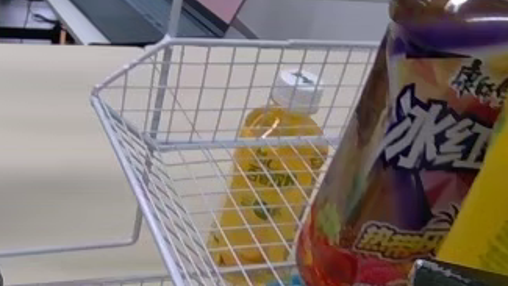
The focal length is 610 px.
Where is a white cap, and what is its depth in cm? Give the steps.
Location: (297, 91)
Edge pixels: (276, 84), (321, 97)
Span in the image = √((321 − 276)² + (97 − 84)²) = 47 px
Real span ≈ 2.7 cm
Depth = focal length × real span ÷ span in the image = 610 × 2.7 ÷ 47 = 35.0 cm
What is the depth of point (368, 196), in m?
0.19
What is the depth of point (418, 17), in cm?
16.2
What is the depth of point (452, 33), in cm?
15.5
